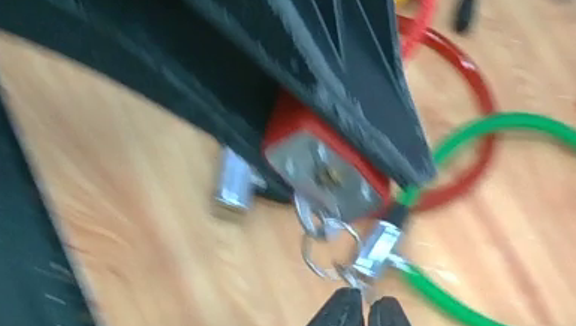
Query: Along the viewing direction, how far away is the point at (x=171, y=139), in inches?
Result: 16.9
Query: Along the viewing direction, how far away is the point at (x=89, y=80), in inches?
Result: 17.1
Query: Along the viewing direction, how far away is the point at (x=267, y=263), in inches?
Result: 15.8
